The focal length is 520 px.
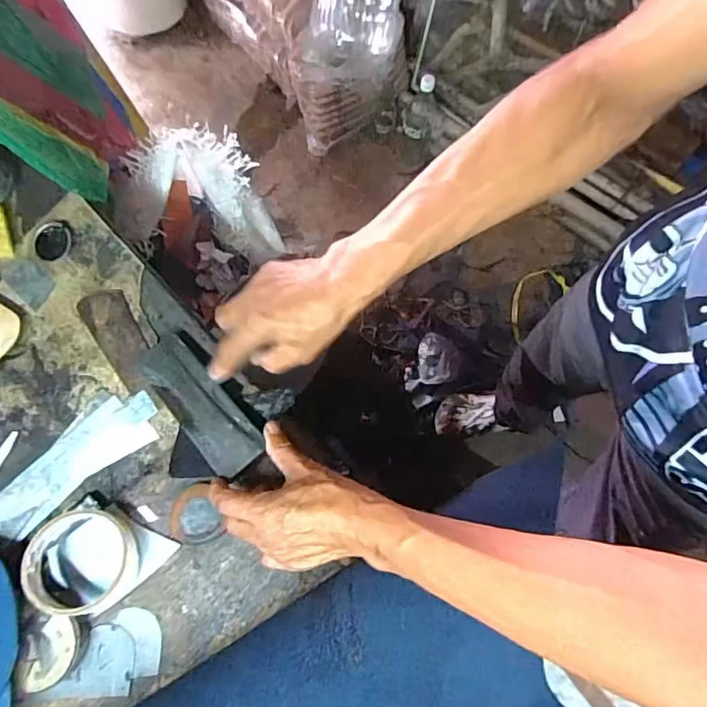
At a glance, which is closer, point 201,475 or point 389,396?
point 201,475

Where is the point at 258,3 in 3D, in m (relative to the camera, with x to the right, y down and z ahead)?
(-0.242, -0.887, 1.325)

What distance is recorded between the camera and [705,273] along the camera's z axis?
40.7 centimetres

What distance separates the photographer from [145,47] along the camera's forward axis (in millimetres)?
1554

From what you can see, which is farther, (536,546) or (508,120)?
(508,120)

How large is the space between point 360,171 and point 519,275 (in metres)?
0.529

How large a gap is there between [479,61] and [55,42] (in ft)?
3.688

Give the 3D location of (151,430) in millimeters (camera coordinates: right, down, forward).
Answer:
(-196, 75, 500)

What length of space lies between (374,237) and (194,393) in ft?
0.725

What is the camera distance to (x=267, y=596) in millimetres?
447

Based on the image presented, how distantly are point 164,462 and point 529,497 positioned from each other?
324mm

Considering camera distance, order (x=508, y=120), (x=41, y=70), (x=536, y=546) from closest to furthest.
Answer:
(x=536, y=546) < (x=508, y=120) < (x=41, y=70)

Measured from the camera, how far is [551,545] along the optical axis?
31.6 cm

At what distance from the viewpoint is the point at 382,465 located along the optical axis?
1.283 metres

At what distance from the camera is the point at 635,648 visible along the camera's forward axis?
0.252 meters

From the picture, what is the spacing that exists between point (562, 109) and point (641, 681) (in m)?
0.334

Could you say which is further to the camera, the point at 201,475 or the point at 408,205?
the point at 201,475

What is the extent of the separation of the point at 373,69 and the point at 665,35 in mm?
1164

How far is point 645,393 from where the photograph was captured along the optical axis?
21.16 inches

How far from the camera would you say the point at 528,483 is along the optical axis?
0.421 m

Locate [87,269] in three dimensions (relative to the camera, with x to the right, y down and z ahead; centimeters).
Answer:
(-27.5, -8.7, 53.4)

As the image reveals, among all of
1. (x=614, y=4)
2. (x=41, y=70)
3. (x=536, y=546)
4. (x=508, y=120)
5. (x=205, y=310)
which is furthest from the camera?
(x=614, y=4)

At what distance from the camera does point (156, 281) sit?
1.721 ft
